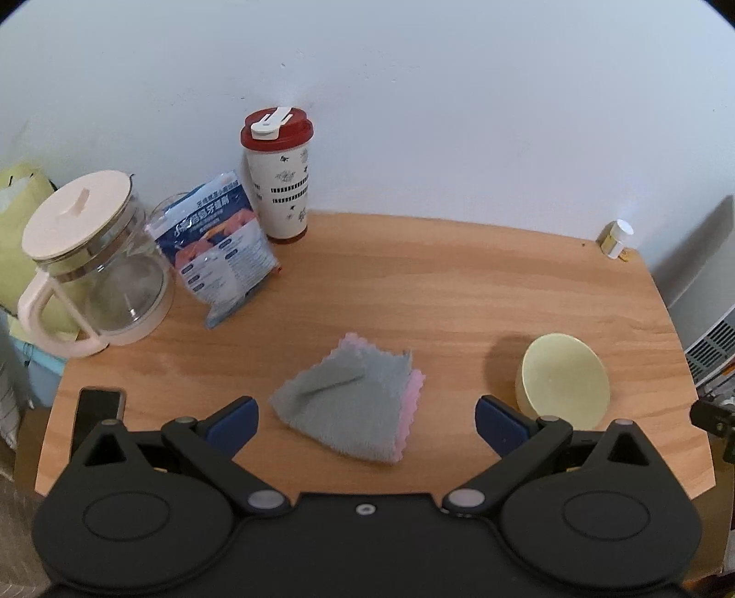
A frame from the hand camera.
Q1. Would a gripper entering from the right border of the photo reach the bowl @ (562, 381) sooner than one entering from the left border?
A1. yes

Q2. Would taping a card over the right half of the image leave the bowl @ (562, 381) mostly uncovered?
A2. no

